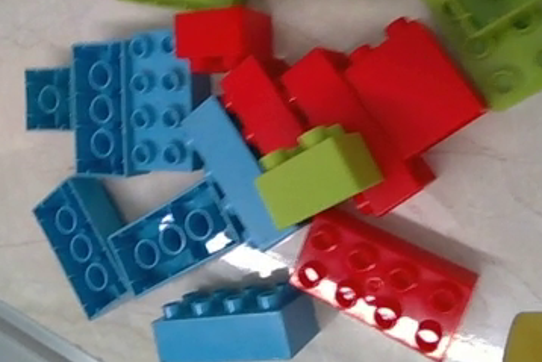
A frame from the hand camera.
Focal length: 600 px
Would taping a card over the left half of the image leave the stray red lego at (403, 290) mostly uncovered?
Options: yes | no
yes
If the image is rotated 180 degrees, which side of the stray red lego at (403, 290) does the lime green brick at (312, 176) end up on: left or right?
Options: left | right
right
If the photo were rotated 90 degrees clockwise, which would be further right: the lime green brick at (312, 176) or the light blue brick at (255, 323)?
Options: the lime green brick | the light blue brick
the lime green brick
